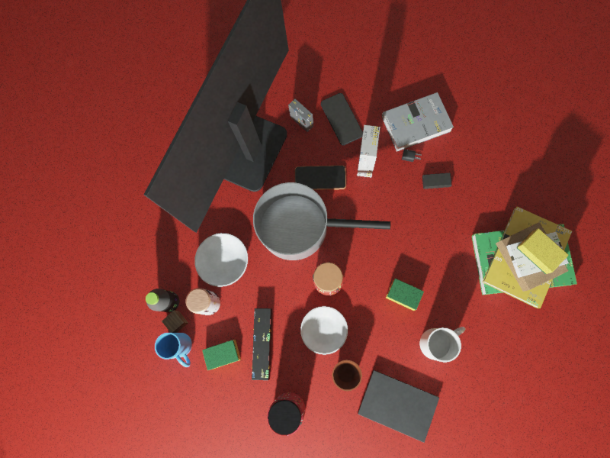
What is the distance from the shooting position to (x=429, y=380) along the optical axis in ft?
4.350

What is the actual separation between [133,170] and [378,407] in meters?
0.983

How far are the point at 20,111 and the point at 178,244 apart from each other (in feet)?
2.243

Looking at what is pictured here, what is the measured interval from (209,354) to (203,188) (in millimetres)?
451

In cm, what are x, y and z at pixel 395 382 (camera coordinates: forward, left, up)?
(130.5, -23.9, -40.7)

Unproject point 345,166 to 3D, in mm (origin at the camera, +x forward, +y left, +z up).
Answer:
(1455, -118, 183)

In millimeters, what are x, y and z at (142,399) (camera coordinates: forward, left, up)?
(1357, 446, -469)

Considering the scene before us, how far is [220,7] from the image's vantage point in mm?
1597

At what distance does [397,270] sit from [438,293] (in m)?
0.127

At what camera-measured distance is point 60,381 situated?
137.9 centimetres

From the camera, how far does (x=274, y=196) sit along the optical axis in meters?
1.406

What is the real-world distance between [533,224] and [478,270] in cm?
19.2

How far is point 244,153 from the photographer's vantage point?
142.1 cm

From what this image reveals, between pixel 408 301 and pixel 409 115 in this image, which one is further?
pixel 409 115

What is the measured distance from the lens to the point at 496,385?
1314mm

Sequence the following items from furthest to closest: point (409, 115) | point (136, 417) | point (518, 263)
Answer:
point (409, 115) > point (136, 417) > point (518, 263)

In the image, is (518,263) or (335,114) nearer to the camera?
(518,263)

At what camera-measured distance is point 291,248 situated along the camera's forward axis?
1417mm

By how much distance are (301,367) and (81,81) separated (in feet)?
3.682

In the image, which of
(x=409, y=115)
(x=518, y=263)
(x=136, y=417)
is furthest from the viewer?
(x=409, y=115)

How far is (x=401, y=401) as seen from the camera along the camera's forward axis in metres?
1.295

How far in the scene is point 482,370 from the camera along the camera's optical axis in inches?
52.12
